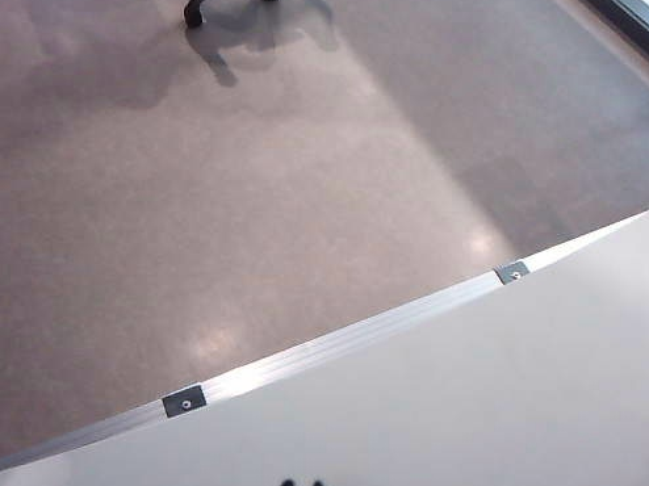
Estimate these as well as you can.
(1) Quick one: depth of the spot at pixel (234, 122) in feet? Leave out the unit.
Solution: 4.4
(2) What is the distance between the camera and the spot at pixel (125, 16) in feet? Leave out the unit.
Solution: 5.1
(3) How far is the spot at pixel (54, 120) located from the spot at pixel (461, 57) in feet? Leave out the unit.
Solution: 3.2
